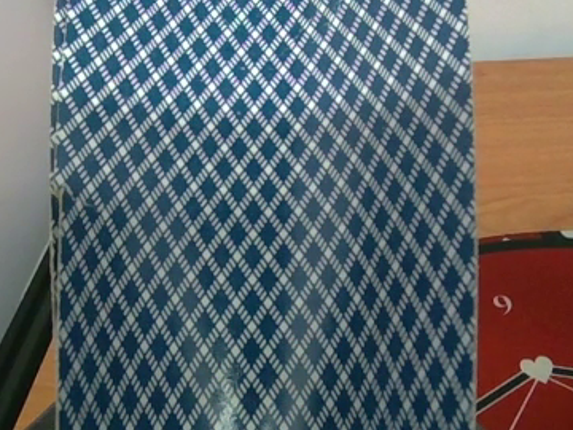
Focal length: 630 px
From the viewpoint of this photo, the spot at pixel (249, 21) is 7.7 centimeters away.
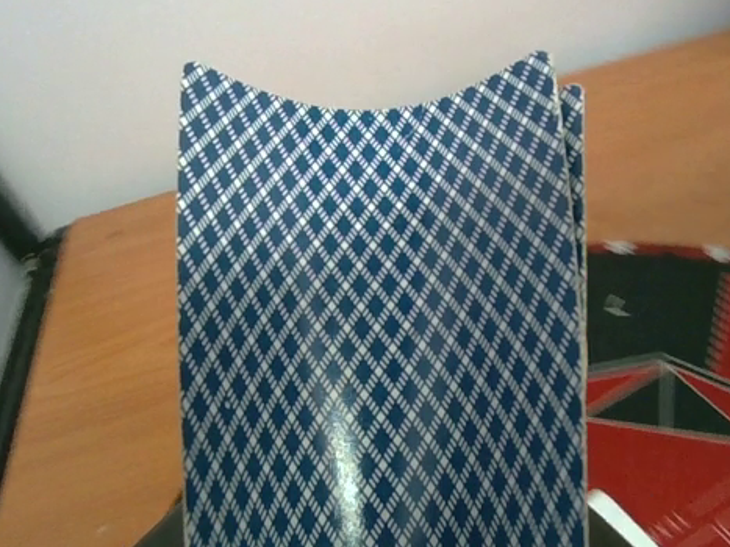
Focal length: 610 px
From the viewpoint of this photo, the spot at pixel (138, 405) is 39.7 centimeters away.
